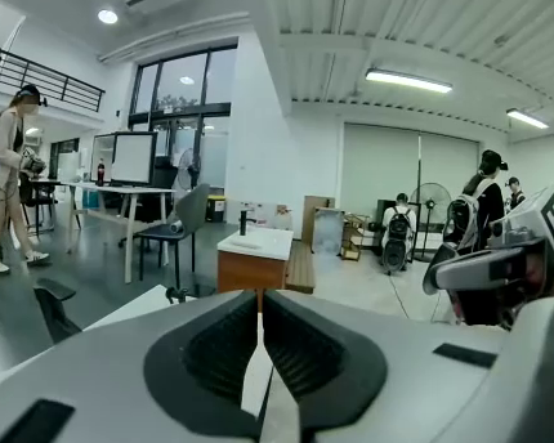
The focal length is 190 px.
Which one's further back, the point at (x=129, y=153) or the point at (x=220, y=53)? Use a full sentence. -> Between the point at (x=129, y=153) and the point at (x=220, y=53), the greater distance from the camera belongs to the point at (x=220, y=53).
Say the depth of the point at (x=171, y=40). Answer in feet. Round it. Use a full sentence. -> The depth of the point at (x=171, y=40) is 12 feet.
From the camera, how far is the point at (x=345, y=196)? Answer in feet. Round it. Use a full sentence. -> The depth of the point at (x=345, y=196) is 13 feet.
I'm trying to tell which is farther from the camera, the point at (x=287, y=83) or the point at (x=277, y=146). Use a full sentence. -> Comparing the point at (x=287, y=83) with the point at (x=277, y=146), the object at greater depth is the point at (x=277, y=146).
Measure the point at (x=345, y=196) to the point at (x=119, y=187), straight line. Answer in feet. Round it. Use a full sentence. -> Going straight from the point at (x=345, y=196) to the point at (x=119, y=187) covers 12 feet.
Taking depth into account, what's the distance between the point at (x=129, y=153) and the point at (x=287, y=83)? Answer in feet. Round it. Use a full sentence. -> From the point at (x=129, y=153) to the point at (x=287, y=83) it is 8 feet.
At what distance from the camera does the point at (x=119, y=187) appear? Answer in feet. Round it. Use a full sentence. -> Seen from the camera, the point at (x=119, y=187) lies at a depth of 4 feet.
